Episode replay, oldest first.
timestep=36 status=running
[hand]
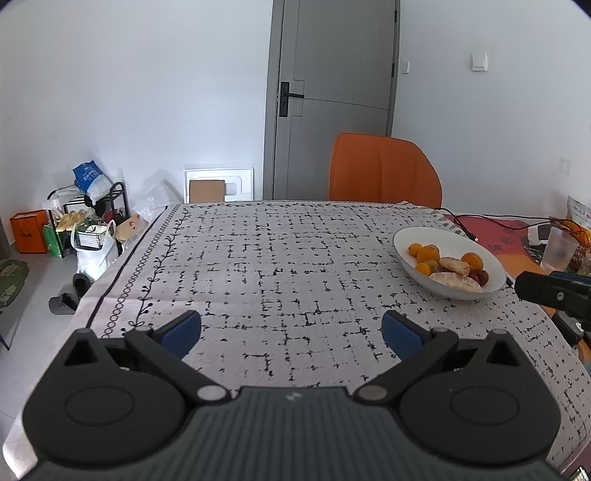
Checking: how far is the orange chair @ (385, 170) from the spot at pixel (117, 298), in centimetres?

92.4 centimetres.

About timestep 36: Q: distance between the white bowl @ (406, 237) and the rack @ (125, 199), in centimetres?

190.3 centimetres.

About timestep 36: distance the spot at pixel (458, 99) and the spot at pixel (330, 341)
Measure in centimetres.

137.9 centimetres.

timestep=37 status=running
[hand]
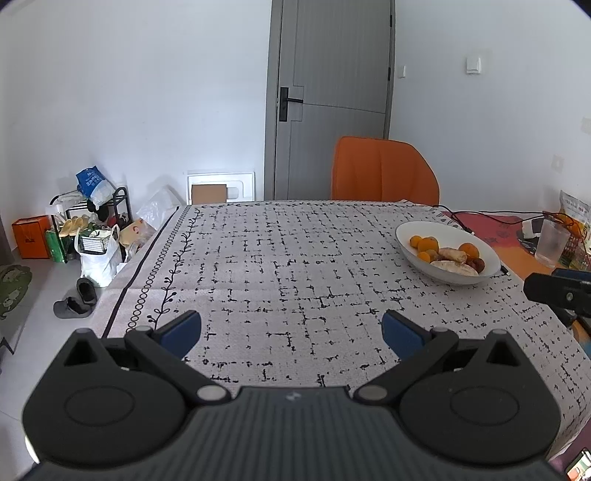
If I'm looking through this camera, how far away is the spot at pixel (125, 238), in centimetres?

154.1 centimetres.

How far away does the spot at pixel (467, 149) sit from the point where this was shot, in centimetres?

106.9 centimetres.

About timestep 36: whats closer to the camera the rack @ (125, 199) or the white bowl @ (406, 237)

The white bowl.

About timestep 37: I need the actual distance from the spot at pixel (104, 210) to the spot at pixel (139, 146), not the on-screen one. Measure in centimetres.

50.6 centimetres.

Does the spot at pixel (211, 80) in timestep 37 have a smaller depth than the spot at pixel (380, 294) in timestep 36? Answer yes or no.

No.

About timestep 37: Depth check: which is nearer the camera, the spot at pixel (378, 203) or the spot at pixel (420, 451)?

The spot at pixel (420, 451).

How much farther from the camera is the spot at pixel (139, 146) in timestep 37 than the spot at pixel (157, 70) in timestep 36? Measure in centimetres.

24.6 centimetres.

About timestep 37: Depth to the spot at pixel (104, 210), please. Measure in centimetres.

158.1 centimetres.

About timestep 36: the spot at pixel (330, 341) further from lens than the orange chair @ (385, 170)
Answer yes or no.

No.

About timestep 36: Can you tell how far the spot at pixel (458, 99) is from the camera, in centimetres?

104.5 centimetres.

